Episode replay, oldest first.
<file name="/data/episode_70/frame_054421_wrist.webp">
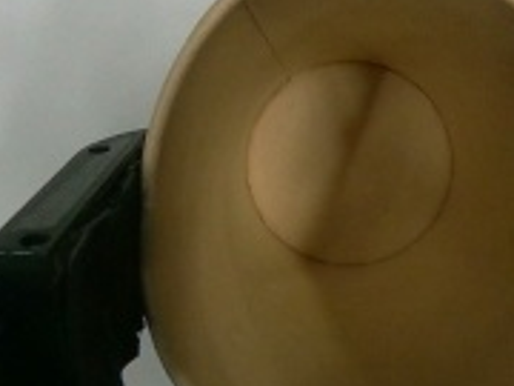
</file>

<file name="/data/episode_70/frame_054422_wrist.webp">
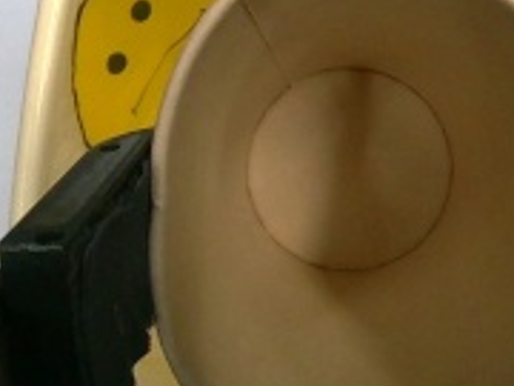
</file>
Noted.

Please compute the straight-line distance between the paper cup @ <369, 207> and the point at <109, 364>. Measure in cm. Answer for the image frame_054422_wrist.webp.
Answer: ~9.4 cm.
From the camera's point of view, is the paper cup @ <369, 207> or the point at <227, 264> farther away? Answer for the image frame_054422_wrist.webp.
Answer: The paper cup @ <369, 207>.
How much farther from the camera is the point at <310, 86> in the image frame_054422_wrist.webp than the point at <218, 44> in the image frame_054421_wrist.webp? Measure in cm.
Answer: 6.5 cm.
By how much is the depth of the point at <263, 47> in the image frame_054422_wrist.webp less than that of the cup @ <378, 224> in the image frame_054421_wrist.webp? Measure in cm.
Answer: 4.6 cm.
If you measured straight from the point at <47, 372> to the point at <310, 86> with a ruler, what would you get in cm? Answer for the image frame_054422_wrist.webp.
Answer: ~9.9 cm.
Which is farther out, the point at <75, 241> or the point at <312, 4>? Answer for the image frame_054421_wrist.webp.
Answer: The point at <312, 4>.
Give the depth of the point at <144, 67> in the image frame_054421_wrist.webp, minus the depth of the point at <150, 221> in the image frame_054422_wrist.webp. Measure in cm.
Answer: 9.2 cm.
